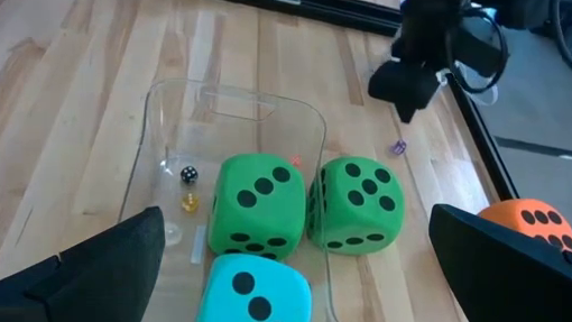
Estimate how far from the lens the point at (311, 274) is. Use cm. Somewhere near 37.6 cm.
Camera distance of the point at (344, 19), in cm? The depth is 66.9 cm.
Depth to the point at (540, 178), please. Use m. Roughly 2.071 m from the viewpoint.
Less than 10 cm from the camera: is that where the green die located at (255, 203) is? No
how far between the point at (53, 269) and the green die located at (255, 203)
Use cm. approx 24.3 cm
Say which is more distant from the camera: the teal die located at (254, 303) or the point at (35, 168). That's the point at (35, 168).
